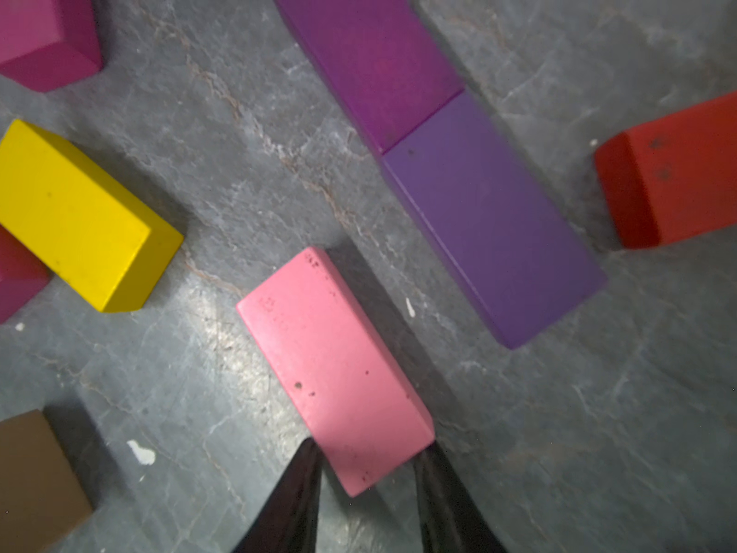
| distance from camera to the spot at pixel (290,523) | 63 mm |
| the spot at pixel (486,302) camera range | 81 mm |
| the spot at pixel (32,402) z-depth | 114 mm |
| the spot at pixel (224,120) z-depth | 106 mm |
